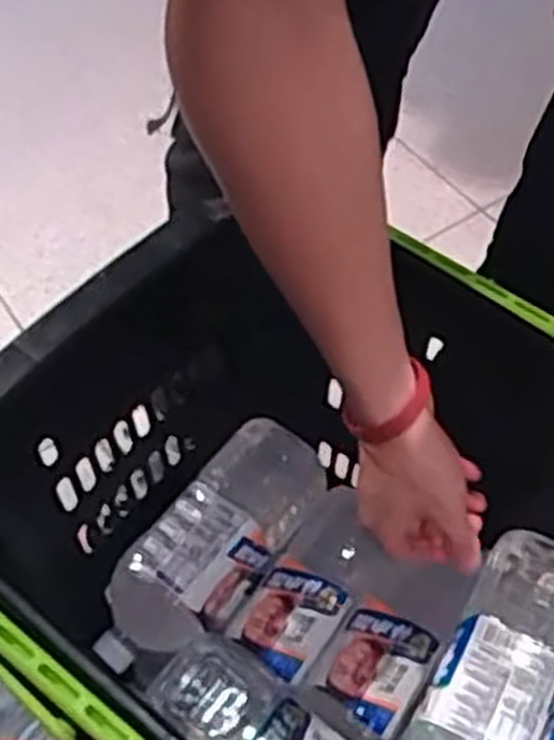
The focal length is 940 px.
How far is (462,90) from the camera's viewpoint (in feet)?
4.44

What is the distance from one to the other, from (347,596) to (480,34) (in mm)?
926

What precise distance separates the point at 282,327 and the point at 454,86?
2.585 feet

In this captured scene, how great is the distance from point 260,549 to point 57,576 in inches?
6.58

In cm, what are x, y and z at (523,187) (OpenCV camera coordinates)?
(19.6, -14.5, 73.2)

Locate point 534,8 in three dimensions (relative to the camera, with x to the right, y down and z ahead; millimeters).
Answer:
(383, -538, 1354)

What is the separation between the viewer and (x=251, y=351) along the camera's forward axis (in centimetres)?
72.3

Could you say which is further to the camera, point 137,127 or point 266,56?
point 137,127

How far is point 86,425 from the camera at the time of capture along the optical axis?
25.79 inches

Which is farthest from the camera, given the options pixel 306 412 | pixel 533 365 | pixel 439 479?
pixel 306 412

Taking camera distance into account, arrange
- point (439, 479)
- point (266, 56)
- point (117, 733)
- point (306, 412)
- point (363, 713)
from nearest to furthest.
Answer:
point (266, 56)
point (117, 733)
point (439, 479)
point (363, 713)
point (306, 412)

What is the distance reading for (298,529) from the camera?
81.2 cm

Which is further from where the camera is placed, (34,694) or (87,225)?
(87,225)

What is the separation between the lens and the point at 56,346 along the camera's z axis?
59.3cm

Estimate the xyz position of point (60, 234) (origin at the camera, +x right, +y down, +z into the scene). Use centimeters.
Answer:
(-29.7, -18.7, 131.6)

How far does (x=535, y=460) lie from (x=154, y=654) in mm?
331

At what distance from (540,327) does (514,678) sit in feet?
0.78

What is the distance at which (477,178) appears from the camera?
1.35 meters

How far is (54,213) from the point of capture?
135.3 cm

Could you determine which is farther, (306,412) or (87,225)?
(87,225)

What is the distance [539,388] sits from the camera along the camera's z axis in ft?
2.15

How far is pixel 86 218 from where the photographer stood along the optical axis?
4.397ft

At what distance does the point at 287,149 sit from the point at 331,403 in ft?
1.27
